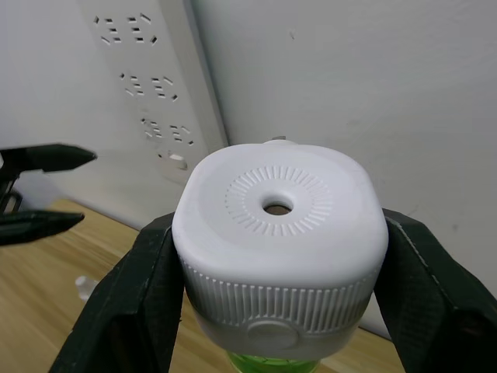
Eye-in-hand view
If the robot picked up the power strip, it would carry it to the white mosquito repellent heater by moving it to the right in the frame.
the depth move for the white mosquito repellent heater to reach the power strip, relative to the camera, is farther
